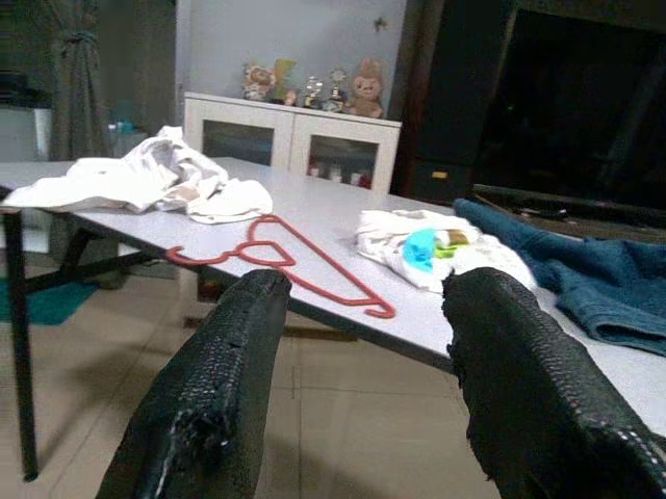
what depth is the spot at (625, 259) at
55.9 cm.
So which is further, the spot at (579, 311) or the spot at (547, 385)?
The spot at (579, 311).
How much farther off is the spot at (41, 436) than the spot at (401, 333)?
74.4 cm.
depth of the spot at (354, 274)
52.0 cm.
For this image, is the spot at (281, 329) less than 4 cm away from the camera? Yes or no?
No.
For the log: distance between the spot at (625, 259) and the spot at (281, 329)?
61.1 cm.
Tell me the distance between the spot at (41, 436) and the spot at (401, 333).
121.1 cm.
